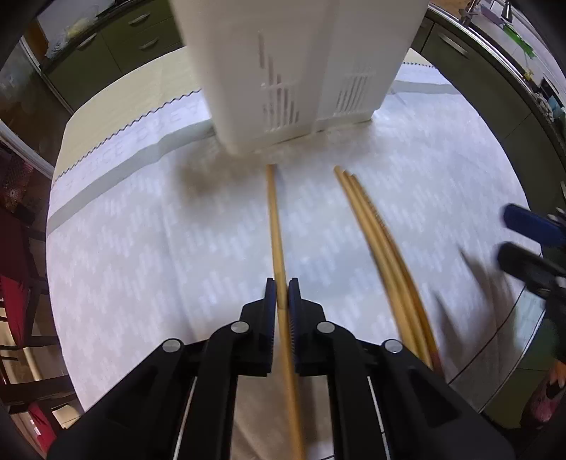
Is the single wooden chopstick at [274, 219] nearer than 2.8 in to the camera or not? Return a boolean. false
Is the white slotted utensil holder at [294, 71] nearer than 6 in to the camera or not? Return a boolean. true
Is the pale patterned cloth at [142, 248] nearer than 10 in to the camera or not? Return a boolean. true
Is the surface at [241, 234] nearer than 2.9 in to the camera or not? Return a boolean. false
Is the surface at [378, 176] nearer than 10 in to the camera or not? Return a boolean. true
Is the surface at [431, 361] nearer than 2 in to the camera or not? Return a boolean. false
